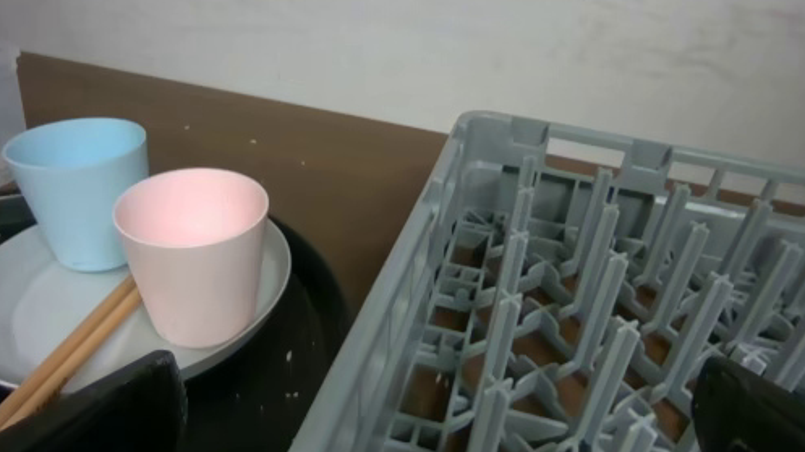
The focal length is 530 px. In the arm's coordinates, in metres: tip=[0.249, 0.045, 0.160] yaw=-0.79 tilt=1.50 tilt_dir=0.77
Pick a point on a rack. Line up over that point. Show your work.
Rack: at (648, 302)
Going straight down, the gripper lands: below the image
Error right in the image: about 0.179 m
Error up in the image: about 0.236 m
Image right, in the arm's axes = (cos(yaw), sin(yaw)) = (cos(-0.79), sin(-0.79)) = (0.704, -0.710)
Image up, in the arm's axes = (-sin(yaw), cos(yaw)) = (0.710, 0.704)
Move = error right * image right + error up * image up = 0.179 * (0.704, -0.710) + 0.236 * (0.710, 0.704) = (0.294, 0.039) m
Goal = tip + move = (0.249, 0.045) + (0.294, 0.039) = (0.543, 0.084) m
Distance to move = sqrt(0.294^2 + 0.039^2) = 0.297 m
Lined up before moving (within 0.02 m)? 0.297 >= 0.02, so no
